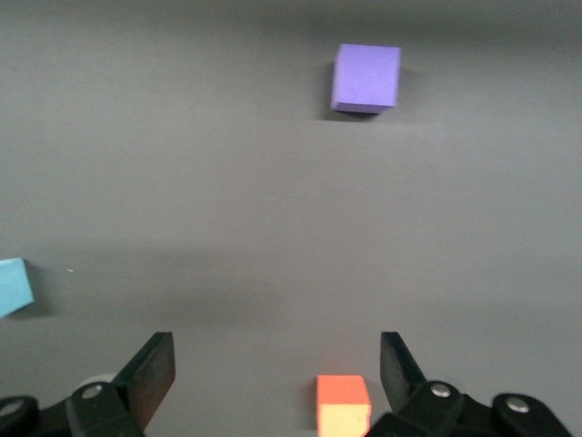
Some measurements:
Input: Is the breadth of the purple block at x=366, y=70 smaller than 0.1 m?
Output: Yes
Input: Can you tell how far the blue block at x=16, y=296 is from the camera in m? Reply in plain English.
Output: From the lens, the blue block at x=16, y=296 is about 0.452 m away.
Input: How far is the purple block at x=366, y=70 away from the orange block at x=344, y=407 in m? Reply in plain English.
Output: distance from the purple block at x=366, y=70 to the orange block at x=344, y=407 is roughly 0.393 m
